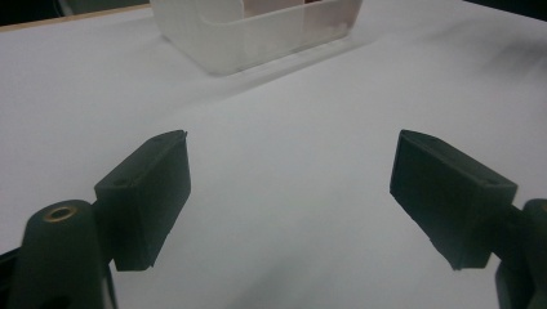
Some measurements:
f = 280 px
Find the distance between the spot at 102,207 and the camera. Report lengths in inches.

2.7in

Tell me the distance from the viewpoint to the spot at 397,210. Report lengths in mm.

179mm

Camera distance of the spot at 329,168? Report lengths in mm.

202mm

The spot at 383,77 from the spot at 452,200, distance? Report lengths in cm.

26.0cm

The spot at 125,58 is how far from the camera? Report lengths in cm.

29.8cm

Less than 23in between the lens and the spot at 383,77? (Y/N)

Y

